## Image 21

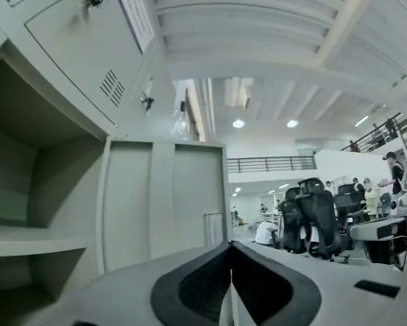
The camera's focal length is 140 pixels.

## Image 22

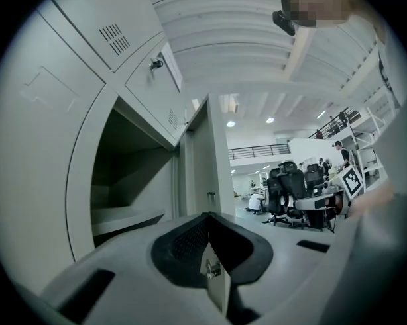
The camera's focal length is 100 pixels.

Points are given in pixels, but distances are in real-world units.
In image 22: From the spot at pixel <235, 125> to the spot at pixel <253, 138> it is one hundred forty-seven centimetres.
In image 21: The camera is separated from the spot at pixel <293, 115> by four hundred eighty-eight centimetres.
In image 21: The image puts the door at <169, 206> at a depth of twenty-six centimetres.
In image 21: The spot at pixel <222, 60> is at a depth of one hundred twenty-seven centimetres.
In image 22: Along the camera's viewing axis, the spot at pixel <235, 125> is five hundred seventy-seven centimetres out.
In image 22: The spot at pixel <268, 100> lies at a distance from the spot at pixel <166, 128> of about five hundred forty-seven centimetres.
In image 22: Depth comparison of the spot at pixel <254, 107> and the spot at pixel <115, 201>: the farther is the spot at pixel <254, 107>.
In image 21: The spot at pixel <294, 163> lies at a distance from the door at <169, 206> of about seven hundred five centimetres.
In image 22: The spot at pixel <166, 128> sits twenty-nine centimetres from the camera.
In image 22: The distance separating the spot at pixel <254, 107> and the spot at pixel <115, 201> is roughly five hundred seventy-two centimetres.
